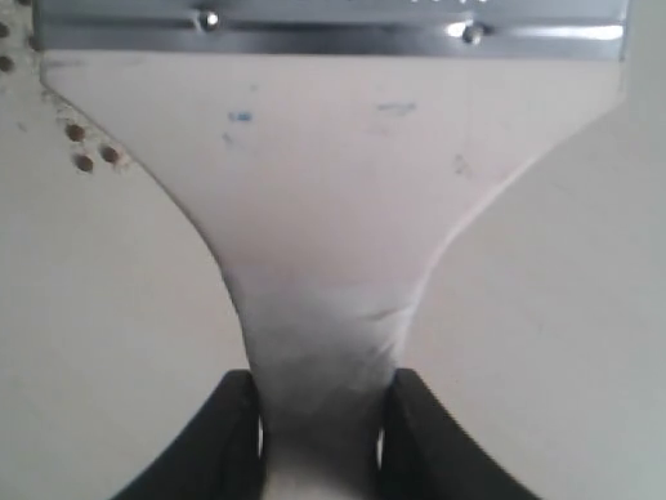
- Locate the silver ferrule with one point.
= column 334, row 1
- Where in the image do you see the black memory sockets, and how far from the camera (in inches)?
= Not in frame
